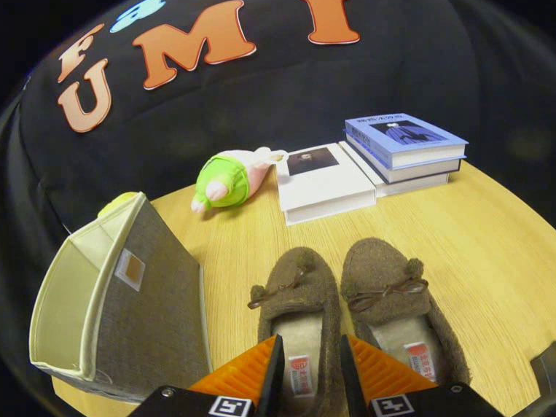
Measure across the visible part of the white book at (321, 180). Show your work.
Real size ≈ 15.6 cm
Opposite edges: (278, 191), (362, 171)
Apparent size = √((362 − 278)² + (191 − 171)²) = 86 px
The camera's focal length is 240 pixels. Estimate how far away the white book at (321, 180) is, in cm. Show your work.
Depth = focal length × real size / apparent size = 240 × 15.6 / 86 = 43.5 cm
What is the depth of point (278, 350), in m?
0.120
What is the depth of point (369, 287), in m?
0.200
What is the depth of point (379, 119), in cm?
46.1
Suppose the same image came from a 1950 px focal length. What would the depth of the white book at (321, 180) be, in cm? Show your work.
Depth = focal length × real size / apparent size = 1950 × 15.6 / 86 = 353.7 cm
